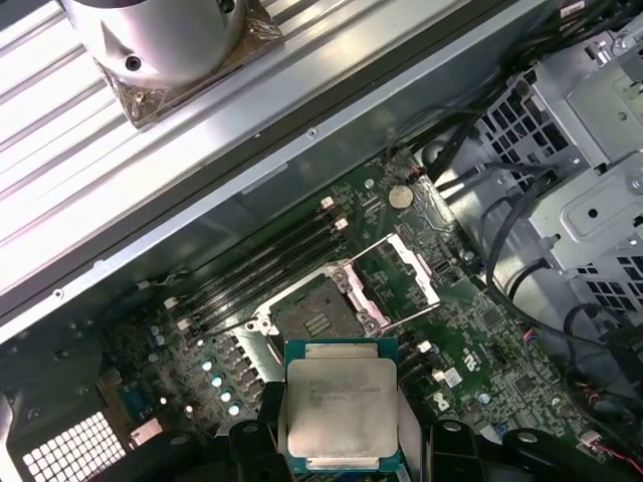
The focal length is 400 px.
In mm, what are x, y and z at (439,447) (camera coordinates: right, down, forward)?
(31, 52, 101)

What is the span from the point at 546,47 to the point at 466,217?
137 millimetres

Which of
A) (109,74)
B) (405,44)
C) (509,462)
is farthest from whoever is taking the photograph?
(109,74)

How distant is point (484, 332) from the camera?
32.2 cm

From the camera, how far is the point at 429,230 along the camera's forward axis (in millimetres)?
329

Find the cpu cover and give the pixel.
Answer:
(403,269)

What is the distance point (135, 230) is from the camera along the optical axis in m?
0.182

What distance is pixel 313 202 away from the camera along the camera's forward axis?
0.329 meters

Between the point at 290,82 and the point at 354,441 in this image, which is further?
the point at 290,82

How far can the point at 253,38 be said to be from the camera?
1.169 ft

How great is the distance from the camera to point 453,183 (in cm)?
34.4

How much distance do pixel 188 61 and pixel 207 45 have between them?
0.021 m

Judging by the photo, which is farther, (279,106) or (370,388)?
(279,106)

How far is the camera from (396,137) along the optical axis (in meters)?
0.316

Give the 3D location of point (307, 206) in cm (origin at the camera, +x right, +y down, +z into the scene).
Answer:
(-0.9, -3.2, 33.0)

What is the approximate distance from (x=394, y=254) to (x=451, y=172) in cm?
9.3

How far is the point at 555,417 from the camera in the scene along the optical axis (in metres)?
0.315

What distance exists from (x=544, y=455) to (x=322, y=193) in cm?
25.6
